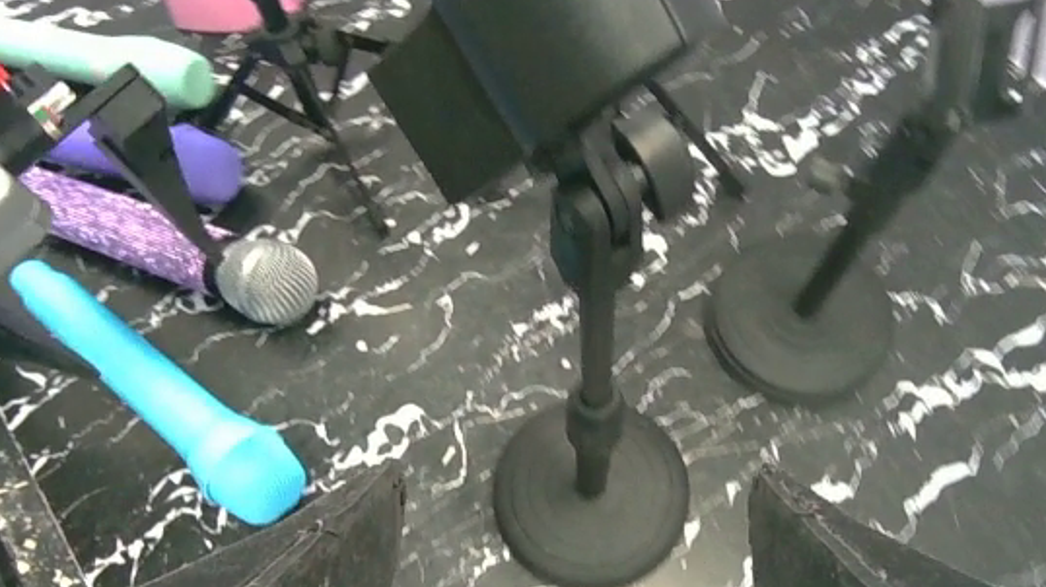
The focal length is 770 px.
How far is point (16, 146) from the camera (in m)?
0.252
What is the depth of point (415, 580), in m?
0.417
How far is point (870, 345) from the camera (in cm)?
45.5
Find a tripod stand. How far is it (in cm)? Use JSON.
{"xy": [292, 43], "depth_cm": 44.0}
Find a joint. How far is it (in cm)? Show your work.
Position in the image: (593, 428)
Opposite edges: (566, 421), (623, 421)
Size in pixels = 623 - 566 = 57 px
Real size ≈ 2.3 cm
Distance = focal length · real size / size in pixels = 770 · 2.3 / 57 = 31.1 cm
